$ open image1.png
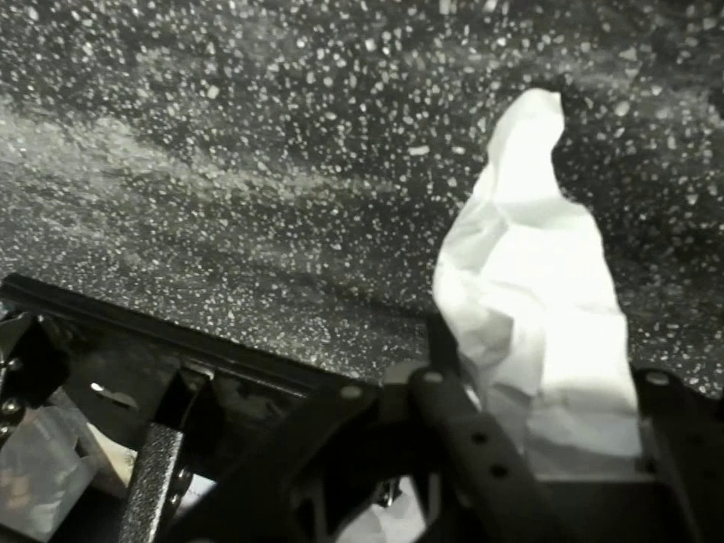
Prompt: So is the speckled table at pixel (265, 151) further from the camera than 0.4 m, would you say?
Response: nope

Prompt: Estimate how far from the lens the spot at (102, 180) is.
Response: 0.246 m

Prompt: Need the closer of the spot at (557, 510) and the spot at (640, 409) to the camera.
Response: the spot at (557, 510)

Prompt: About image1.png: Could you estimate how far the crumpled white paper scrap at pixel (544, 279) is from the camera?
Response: 0.124 m

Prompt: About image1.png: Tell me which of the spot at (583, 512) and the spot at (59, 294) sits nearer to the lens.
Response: the spot at (583, 512)

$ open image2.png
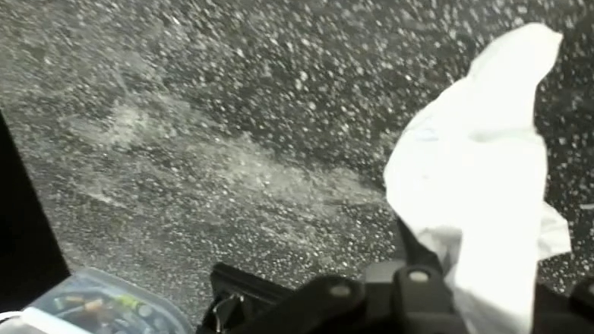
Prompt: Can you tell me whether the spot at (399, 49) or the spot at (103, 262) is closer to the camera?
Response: the spot at (399, 49)

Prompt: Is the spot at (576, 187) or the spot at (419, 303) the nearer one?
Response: the spot at (419, 303)

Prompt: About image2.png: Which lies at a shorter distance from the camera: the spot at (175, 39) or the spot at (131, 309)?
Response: the spot at (175, 39)

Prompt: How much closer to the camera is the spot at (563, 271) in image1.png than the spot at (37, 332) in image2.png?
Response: 0.367 m

